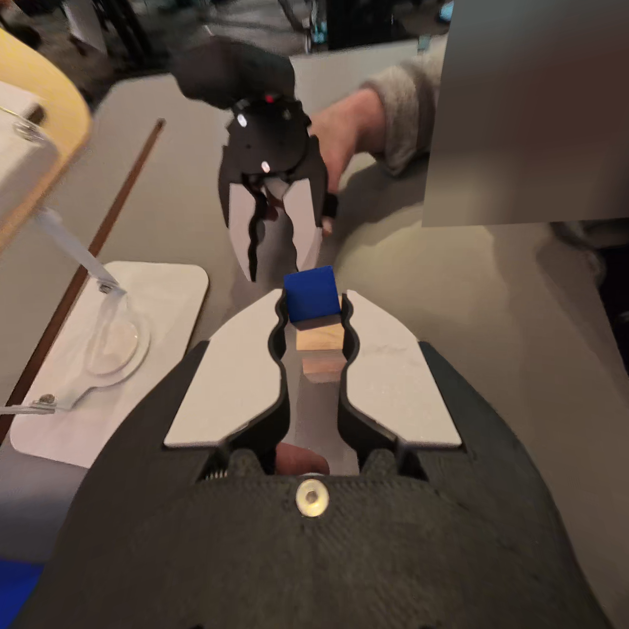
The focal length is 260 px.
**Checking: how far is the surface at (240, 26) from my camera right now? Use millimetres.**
I'd estimate 2468 mm.

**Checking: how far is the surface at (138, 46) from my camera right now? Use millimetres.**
I'd estimate 2268 mm.

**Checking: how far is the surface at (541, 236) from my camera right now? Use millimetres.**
I'd estimate 279 mm.

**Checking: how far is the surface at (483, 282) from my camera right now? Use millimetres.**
I'd estimate 268 mm.

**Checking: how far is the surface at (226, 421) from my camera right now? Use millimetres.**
I'd estimate 66 mm.

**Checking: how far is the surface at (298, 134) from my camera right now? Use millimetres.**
I'd estimate 217 mm.

